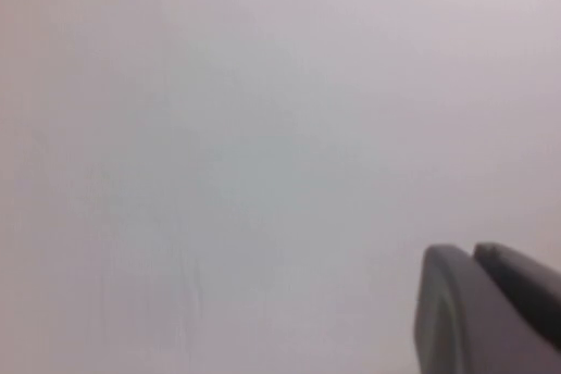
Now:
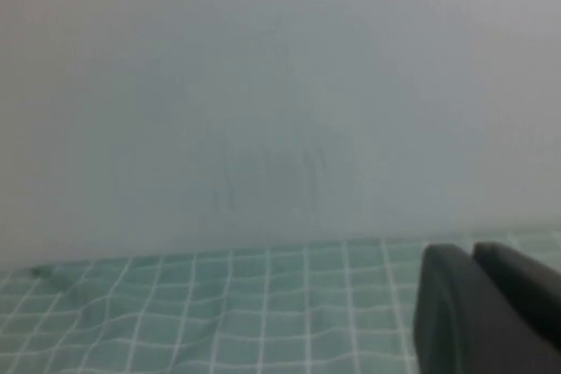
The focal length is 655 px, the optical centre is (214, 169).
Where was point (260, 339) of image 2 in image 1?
out of view
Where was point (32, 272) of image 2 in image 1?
out of view
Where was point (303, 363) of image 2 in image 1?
out of view
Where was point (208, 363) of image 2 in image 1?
out of view
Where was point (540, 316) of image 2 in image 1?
on the gripper
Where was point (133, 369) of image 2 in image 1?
out of view
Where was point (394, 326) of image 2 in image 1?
out of view
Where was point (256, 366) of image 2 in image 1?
out of view
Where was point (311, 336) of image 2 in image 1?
out of view
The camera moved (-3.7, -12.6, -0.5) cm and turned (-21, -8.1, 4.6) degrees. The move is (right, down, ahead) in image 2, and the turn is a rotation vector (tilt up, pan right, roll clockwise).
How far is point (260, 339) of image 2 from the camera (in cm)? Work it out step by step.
Match in image 1: out of view, so can't triangulate
Depth ≈ 67.5 cm
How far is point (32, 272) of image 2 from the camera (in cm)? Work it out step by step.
Match in image 1: out of view, so can't triangulate
Depth ≈ 90.2 cm
